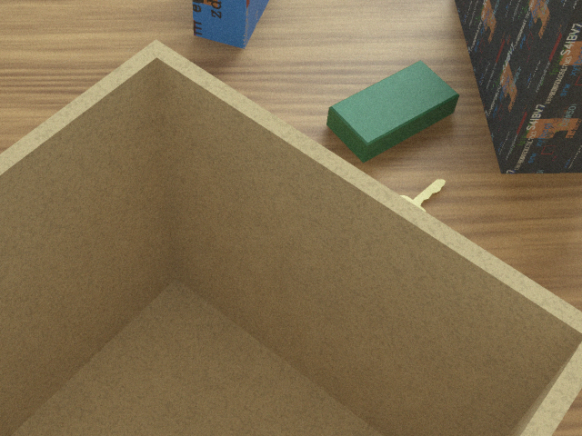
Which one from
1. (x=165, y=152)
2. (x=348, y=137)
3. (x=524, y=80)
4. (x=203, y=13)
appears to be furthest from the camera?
(x=203, y=13)

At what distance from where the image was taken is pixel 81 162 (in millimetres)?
320

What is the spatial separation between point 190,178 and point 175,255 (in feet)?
0.262

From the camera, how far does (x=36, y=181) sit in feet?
0.996

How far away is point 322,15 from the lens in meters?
0.595

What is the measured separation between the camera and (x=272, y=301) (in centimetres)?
39.7

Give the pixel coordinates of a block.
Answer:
(391, 111)

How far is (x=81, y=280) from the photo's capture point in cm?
37.2

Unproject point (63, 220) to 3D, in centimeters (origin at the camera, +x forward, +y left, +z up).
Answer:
(33.3, 9.1, -0.1)

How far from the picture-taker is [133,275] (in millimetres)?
413

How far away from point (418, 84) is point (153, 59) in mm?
254

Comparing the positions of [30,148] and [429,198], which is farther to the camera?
[429,198]

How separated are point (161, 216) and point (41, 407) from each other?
11.3 centimetres

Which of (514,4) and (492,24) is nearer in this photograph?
(514,4)

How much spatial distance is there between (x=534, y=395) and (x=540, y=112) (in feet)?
0.714

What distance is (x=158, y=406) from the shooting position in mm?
415

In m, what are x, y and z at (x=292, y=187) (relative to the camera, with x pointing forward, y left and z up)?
(0.319, -0.001, 0.012)

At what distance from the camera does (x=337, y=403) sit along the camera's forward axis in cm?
42.3
